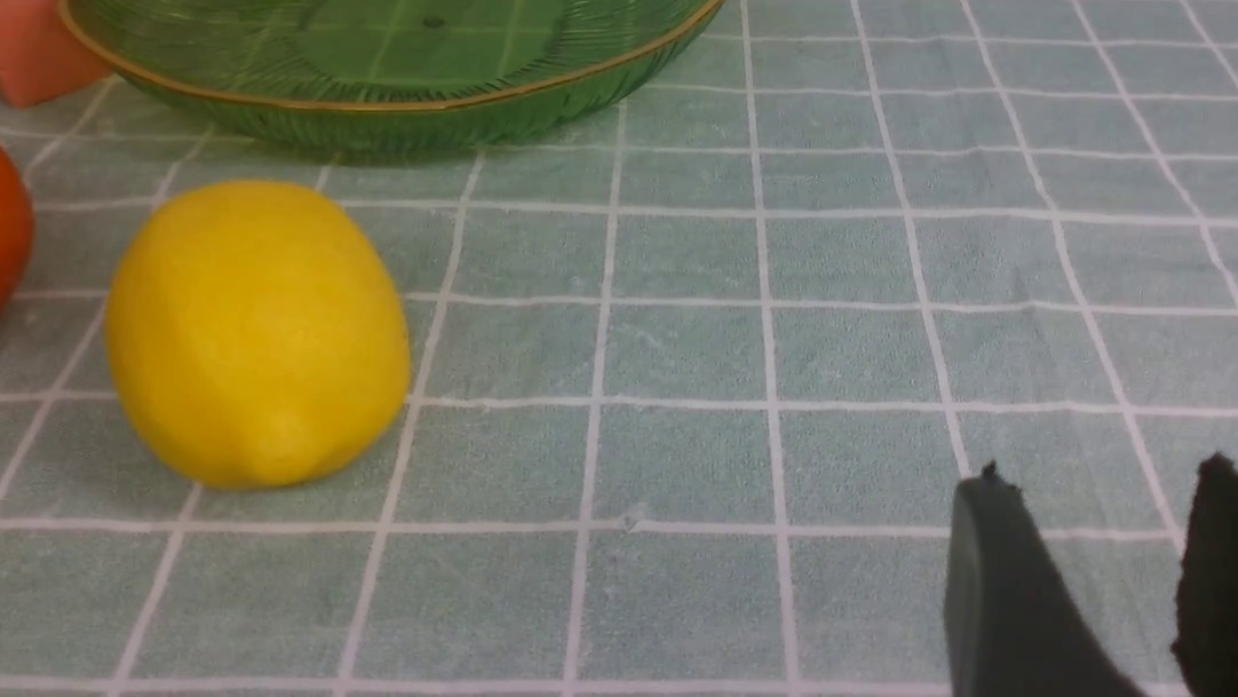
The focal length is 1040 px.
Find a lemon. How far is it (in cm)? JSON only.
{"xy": [252, 323], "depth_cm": 23.1}
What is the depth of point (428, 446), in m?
0.270
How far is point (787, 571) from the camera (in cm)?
24.5
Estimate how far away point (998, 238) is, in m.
0.338
